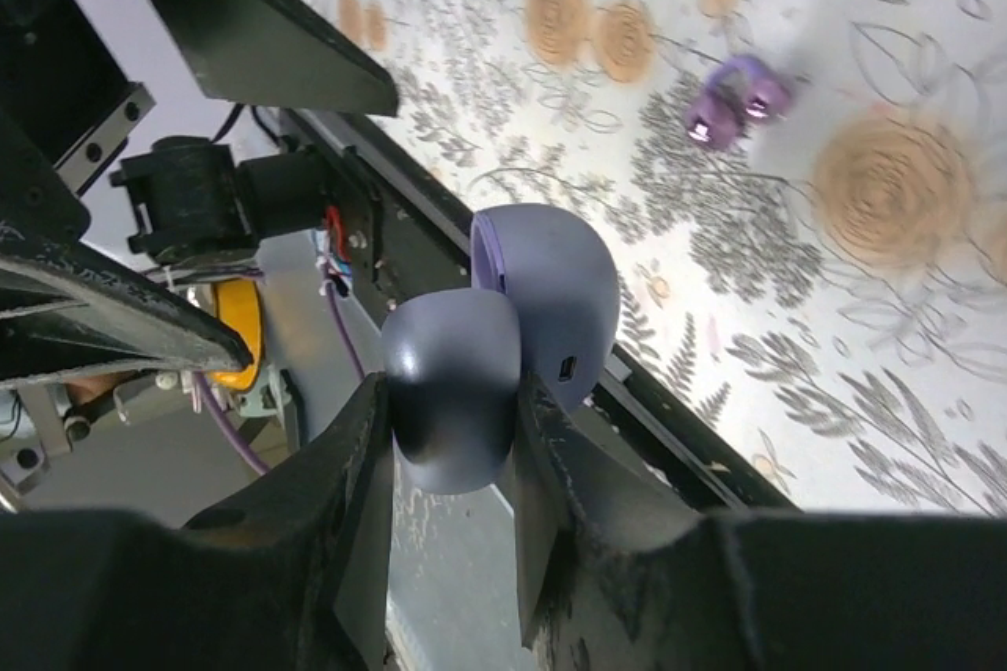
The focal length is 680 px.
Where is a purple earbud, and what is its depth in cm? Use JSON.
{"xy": [714, 121], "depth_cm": 21.3}
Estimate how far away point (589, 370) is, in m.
0.146
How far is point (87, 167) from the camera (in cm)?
20.4
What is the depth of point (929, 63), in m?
0.161
